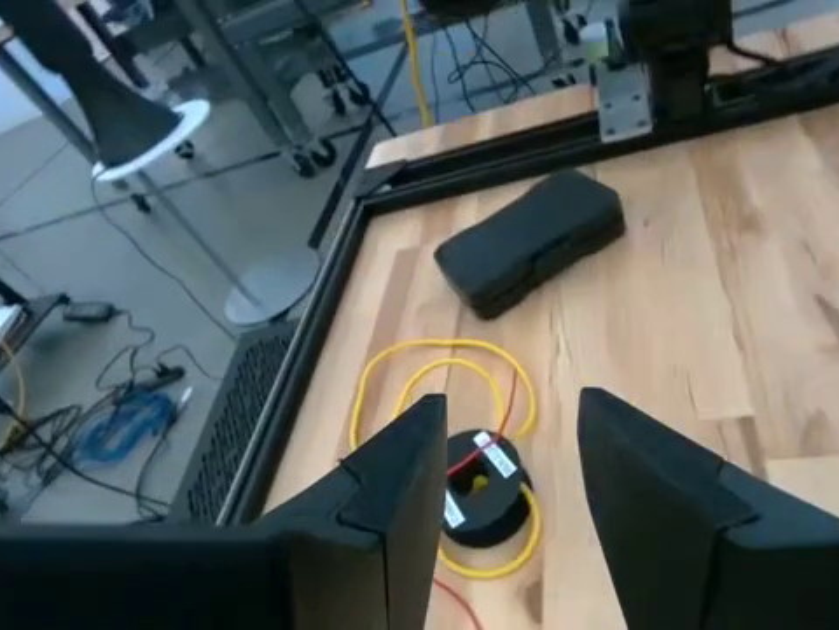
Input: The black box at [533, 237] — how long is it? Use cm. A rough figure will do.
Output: 16 centimeters
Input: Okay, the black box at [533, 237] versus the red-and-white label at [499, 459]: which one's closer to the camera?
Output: the red-and-white label
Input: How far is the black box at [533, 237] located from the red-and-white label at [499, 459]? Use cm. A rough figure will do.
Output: 21 centimeters
